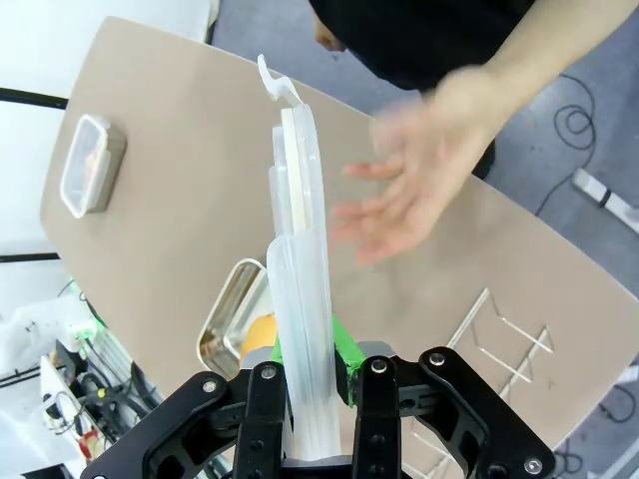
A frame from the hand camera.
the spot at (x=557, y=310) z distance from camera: 32.9 cm
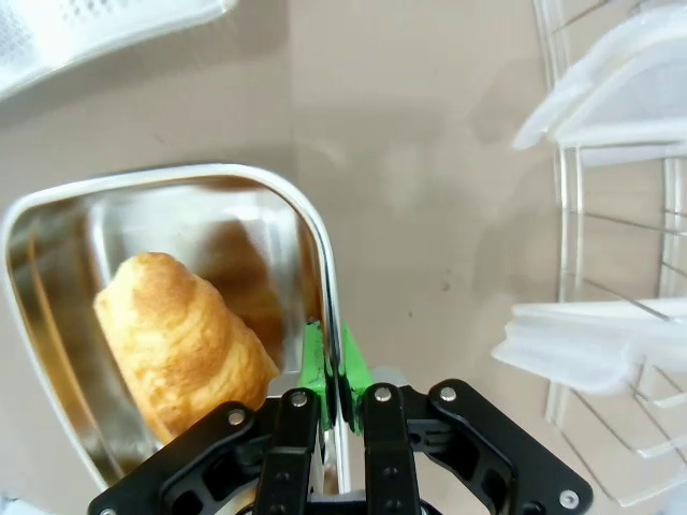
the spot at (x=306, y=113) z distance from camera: 20.5 cm
